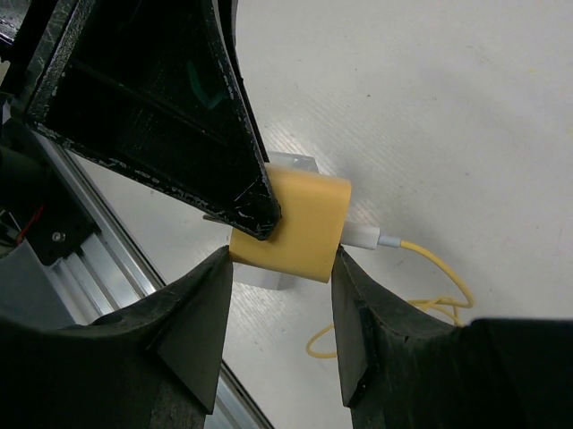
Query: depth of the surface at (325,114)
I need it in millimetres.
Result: 362 millimetres
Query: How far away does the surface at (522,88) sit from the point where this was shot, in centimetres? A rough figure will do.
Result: 33 centimetres
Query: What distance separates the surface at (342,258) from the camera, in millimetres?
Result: 128 millimetres
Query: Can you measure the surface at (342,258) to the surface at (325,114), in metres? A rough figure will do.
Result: 0.26 metres
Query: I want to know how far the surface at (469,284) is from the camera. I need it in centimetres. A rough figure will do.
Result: 30 centimetres
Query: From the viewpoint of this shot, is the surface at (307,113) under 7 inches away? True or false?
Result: False
